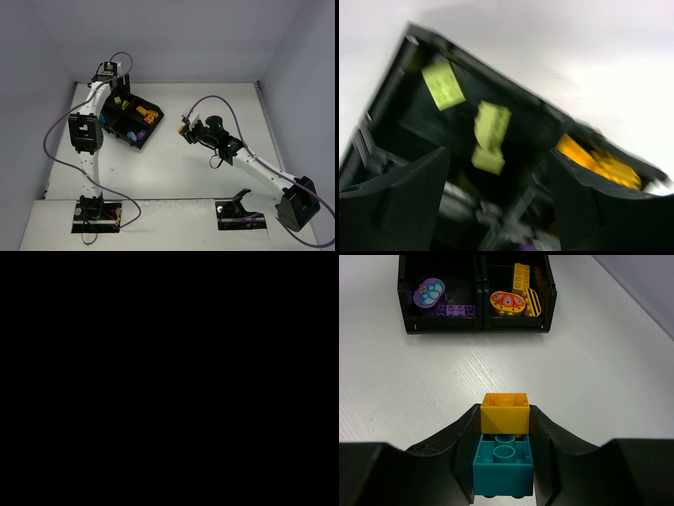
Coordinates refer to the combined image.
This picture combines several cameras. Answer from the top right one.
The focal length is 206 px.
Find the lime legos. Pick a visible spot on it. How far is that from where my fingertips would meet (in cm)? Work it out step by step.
Where the fingertips would meet: at (496, 152), depth: about 14.9 cm
Lime legos: at (491, 123), depth: about 22.0 cm
Ahead = object depth - fingertip depth = 22.0 - 14.9 = 7.1 cm
Right of the fingertips: about -0.9 cm
Down from the fingertips: about -2.3 cm
Straight-line distance = sqrt(ahead^2 + right^2 + down^2) = sqrt(7.1^2 + (-0.9)^2 + (-2.3)^2) = 7.5 cm
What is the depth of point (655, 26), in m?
0.254
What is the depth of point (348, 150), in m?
0.211
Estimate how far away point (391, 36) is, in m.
0.227
